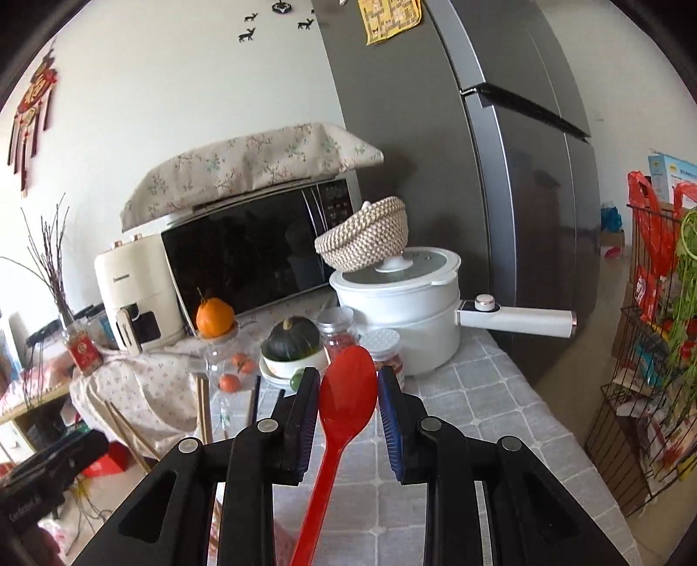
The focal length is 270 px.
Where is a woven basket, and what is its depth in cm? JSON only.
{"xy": [373, 234], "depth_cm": 40.6}
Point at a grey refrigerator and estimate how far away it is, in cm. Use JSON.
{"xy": [470, 105], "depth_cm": 38.0}
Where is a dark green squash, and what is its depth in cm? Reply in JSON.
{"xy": [294, 338], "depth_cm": 48.5}
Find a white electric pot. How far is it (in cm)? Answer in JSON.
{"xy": [410, 293], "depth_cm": 38.1}
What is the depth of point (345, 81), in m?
0.694
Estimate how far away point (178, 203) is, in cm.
42.8
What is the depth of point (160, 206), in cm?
40.8
